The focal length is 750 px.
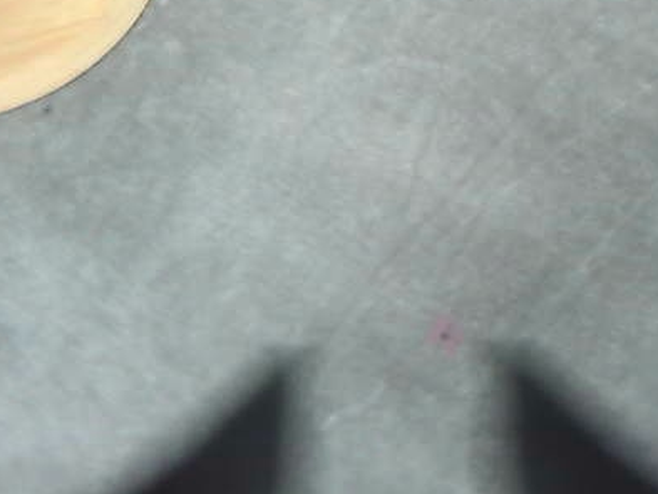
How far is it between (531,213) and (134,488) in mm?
187

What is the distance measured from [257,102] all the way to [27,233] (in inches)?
3.43

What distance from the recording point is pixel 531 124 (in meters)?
0.253

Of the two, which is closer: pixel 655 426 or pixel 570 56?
pixel 655 426

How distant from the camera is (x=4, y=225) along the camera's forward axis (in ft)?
0.868

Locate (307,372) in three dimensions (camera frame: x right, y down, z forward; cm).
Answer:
(-0.7, 3.9, 24.3)

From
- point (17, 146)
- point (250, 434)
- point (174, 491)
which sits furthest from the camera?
point (17, 146)

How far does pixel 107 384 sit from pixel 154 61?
11.2 cm

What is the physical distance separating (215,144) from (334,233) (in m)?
0.052

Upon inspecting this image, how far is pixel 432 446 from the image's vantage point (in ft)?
0.769

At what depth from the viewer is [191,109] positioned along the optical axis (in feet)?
0.877

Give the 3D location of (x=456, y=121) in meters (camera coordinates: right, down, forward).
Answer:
(0.044, -0.043, 0.256)

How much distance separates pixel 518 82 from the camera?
257 mm

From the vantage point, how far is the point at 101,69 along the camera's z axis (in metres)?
0.274

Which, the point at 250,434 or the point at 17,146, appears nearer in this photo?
the point at 250,434

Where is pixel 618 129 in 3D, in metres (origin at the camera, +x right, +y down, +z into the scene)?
(0.099, -0.040, 0.250)

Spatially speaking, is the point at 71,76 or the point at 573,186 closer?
the point at 573,186

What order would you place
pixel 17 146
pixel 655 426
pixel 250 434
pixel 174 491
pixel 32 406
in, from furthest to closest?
pixel 17 146
pixel 32 406
pixel 655 426
pixel 250 434
pixel 174 491

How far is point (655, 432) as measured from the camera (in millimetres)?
227

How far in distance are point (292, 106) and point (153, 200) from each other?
0.186 feet

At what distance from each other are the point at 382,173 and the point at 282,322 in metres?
0.059

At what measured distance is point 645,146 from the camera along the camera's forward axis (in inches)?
9.74

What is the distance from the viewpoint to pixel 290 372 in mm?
244
